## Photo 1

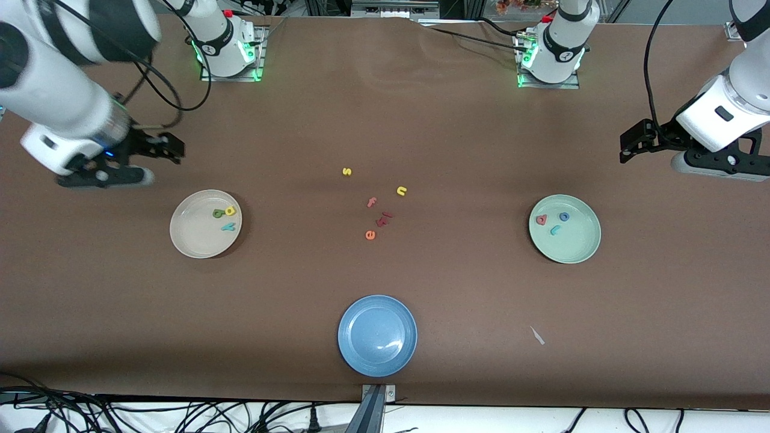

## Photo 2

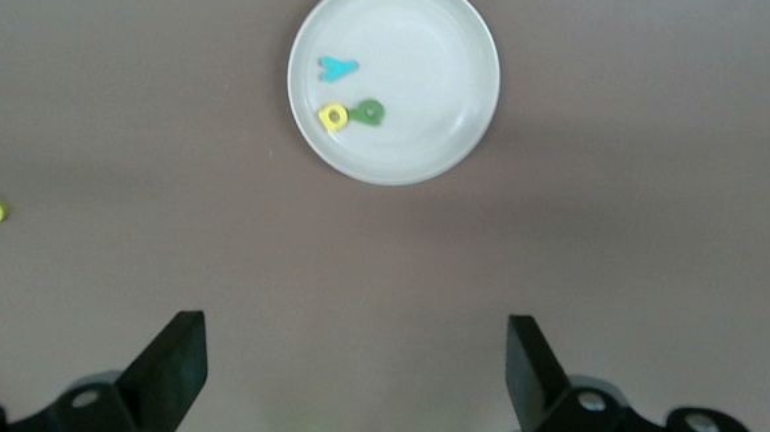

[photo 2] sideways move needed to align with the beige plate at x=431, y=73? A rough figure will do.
49 millimeters to the right
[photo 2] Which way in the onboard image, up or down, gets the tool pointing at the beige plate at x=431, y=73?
Up
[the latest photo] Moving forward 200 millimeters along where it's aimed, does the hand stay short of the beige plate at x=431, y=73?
Yes
